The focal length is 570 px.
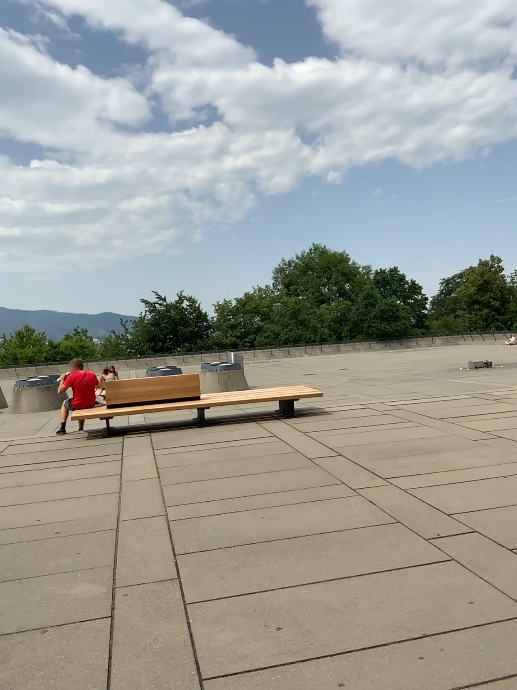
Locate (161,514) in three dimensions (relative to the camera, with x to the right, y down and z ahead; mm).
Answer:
(-815, 1428, 4773)

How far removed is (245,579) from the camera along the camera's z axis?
3447 mm

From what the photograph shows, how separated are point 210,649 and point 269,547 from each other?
123 cm

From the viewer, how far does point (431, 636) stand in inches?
107

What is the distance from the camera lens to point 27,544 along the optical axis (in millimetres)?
4219

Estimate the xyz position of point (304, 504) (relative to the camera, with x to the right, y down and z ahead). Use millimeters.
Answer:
(374, 1347, 4805)

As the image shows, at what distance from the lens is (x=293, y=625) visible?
2.90 m

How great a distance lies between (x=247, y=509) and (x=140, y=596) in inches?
60.3

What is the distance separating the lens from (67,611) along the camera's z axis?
3188mm

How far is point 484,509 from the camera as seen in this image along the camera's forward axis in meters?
4.36

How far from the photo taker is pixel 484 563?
11.3ft

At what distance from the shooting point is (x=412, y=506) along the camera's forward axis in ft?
14.9

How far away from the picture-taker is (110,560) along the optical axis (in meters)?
3.87

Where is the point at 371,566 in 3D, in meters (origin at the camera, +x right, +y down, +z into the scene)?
(0.69, 1.37, 3.53)
